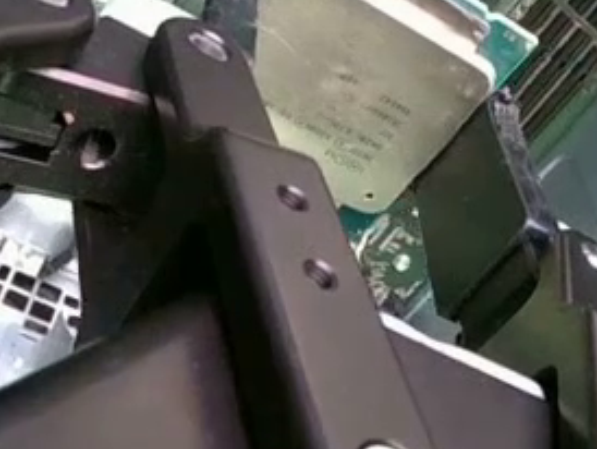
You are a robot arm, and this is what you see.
estimated 3D distance, the spot at pixel <382, 136> to the spot at pixel <271, 96>: 2.1 centimeters
deeper object, the spot at pixel <458, 33> vs the spot at pixel <140, 179>: The spot at pixel <458, 33>
point-to-point distance the cpu at <371, 88>–the spot at pixel <40, 25>: 6.6 centimeters
distance from camera to the cpu at <371, 88>: 15.0 centimeters
camera-nearest of the spot at pixel <271, 96> and the spot at pixel <330, 208>: The spot at pixel <330, 208>
depth at the spot at pixel <336, 136>: 15.7 centimeters
depth to the spot at pixel <40, 25>: 9.9 centimeters
